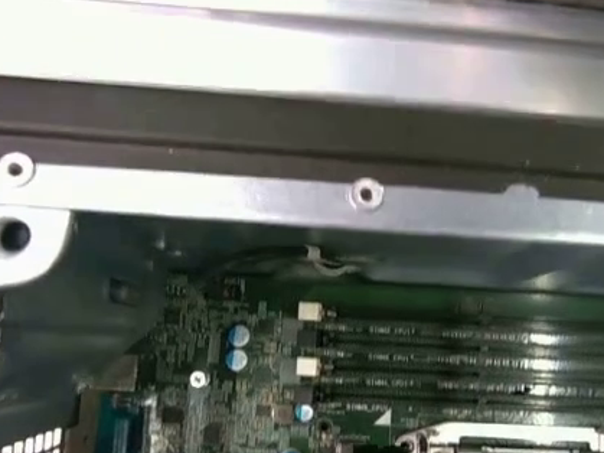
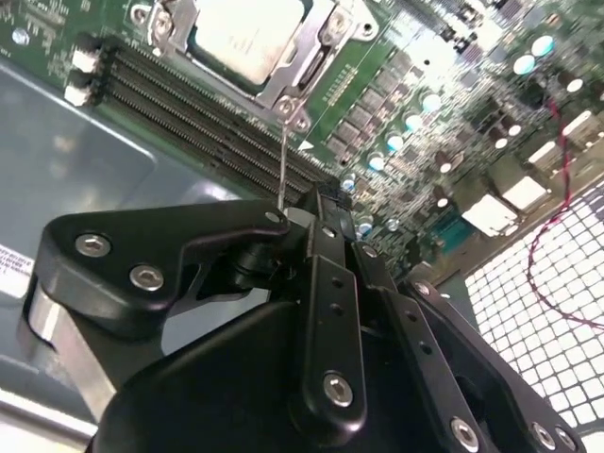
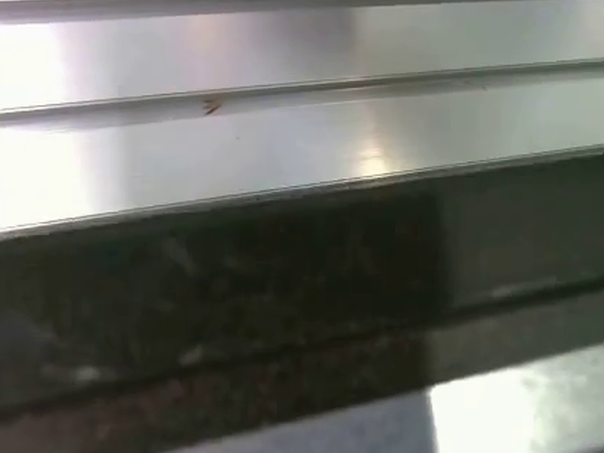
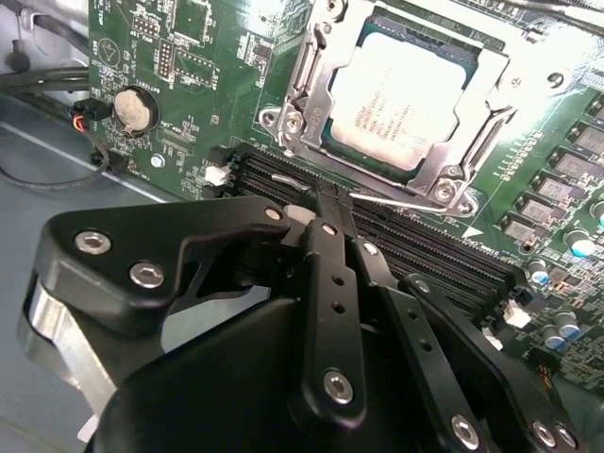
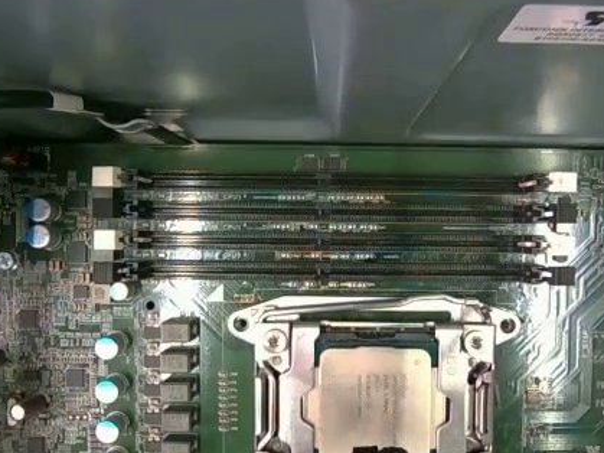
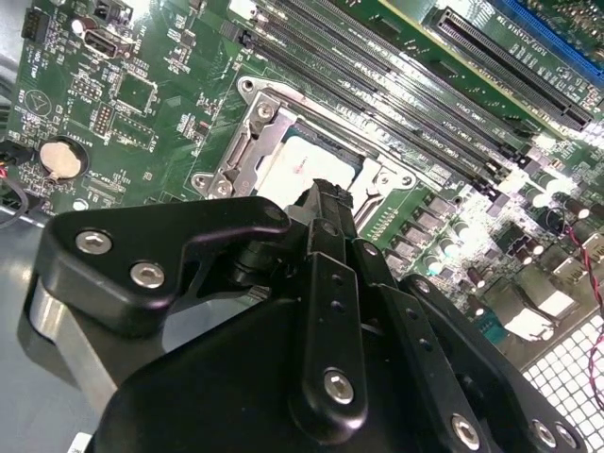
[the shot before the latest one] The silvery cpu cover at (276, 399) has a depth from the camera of 20 cm.
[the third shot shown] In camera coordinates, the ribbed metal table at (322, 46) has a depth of 23 cm.
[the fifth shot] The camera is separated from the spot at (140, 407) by 20 cm.
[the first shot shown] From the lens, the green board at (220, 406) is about 22 cm away.
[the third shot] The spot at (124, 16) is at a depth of 21 cm.
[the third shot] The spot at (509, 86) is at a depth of 24 cm.
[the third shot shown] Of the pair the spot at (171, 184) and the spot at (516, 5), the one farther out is the spot at (516, 5).
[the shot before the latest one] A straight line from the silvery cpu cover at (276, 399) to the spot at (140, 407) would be 5 cm long.
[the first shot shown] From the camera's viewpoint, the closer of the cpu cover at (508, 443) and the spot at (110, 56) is the cpu cover at (508, 443).
